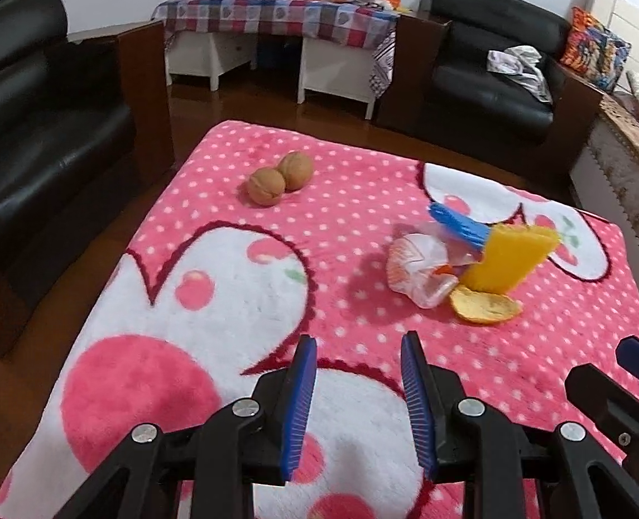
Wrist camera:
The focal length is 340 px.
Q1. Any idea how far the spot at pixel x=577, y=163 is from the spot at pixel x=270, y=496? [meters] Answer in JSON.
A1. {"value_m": 1.609}

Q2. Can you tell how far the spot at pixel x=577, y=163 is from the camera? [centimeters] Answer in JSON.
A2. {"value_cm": 114.1}

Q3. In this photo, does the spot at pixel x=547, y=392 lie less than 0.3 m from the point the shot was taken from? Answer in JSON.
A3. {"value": true}

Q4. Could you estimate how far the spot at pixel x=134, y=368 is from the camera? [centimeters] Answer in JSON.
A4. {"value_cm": 19.0}

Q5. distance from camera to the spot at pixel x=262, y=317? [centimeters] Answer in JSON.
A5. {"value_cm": 22.8}

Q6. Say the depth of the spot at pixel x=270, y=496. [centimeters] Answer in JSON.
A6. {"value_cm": 15.0}

